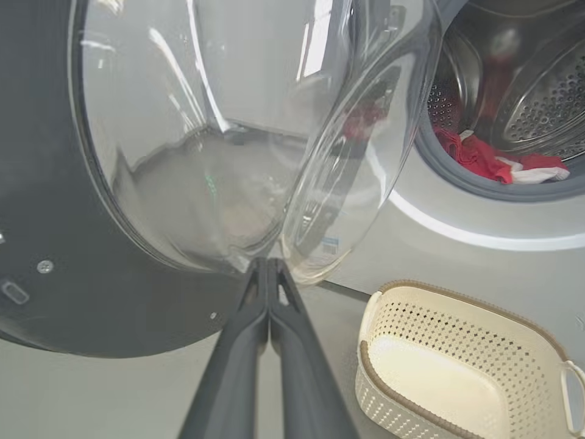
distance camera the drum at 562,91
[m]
0.593 m.
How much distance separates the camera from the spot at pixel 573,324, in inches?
19.8 in.
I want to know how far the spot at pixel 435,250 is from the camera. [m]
0.513 m.
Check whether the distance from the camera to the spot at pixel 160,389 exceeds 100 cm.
No.
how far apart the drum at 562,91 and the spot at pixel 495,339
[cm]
48.3 cm.
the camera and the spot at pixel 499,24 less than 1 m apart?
Yes.
